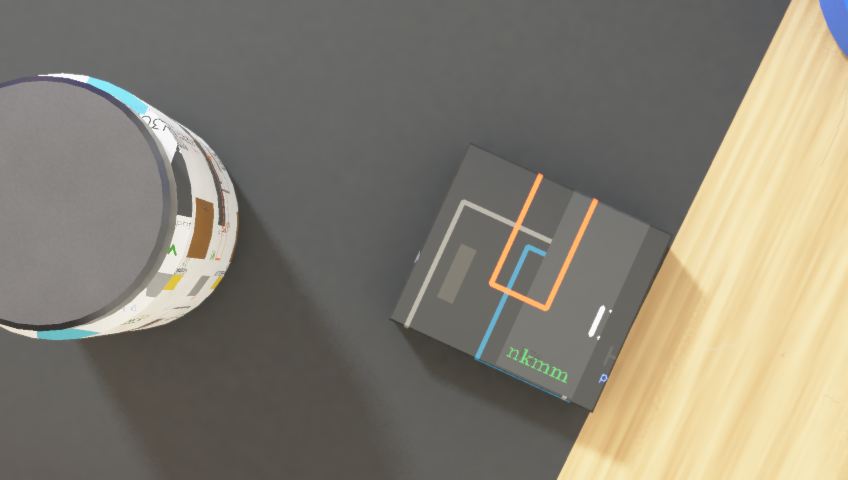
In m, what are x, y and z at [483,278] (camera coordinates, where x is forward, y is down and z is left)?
(0.501, 0.015, -0.023)

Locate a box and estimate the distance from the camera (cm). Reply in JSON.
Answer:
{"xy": [531, 277], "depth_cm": 50.1}

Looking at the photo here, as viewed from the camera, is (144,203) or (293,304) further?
(293,304)

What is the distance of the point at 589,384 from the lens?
499 millimetres

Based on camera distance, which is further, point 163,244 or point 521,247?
point 521,247

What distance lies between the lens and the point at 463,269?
50.1 centimetres

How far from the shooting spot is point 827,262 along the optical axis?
0.528m

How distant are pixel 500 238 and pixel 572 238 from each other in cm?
2.8

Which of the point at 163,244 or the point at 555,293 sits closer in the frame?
the point at 163,244

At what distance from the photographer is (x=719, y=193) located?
53.0 cm

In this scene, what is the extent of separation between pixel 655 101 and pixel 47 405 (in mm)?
278

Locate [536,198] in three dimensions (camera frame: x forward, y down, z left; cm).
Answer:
(50.2, -1.6, -4.3)

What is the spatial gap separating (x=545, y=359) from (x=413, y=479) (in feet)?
0.254

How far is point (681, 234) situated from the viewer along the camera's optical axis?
529 millimetres

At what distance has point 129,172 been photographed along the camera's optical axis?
408mm

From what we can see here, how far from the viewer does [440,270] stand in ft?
1.644

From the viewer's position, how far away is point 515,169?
50.2cm

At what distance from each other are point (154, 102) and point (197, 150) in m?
0.073
